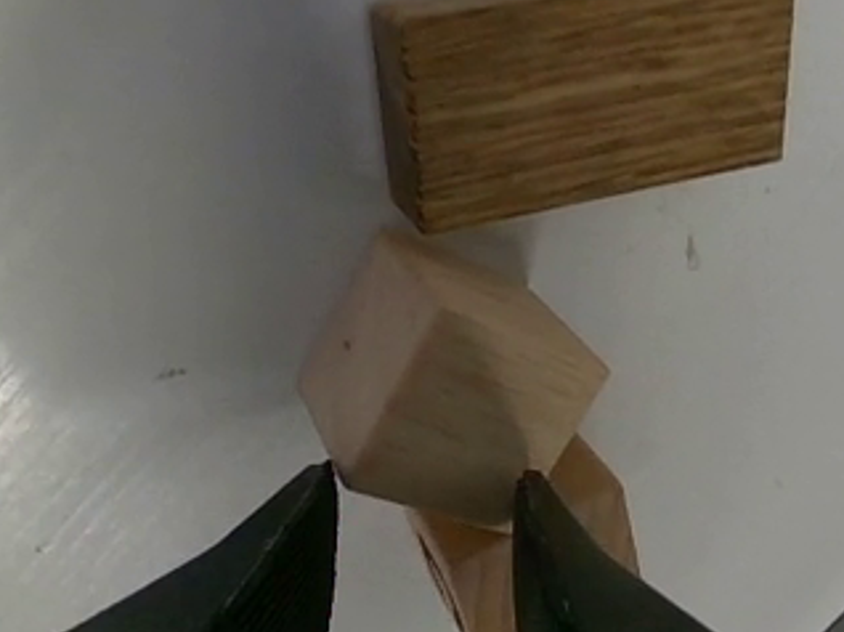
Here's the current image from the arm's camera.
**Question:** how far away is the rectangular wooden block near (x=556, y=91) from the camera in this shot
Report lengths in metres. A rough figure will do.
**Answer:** 0.14 metres

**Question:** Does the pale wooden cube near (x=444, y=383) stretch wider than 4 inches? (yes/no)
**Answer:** no

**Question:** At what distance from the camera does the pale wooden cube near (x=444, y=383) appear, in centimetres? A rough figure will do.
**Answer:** 14 centimetres

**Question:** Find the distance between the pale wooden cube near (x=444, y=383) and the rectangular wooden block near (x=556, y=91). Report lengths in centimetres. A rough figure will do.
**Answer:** 4 centimetres

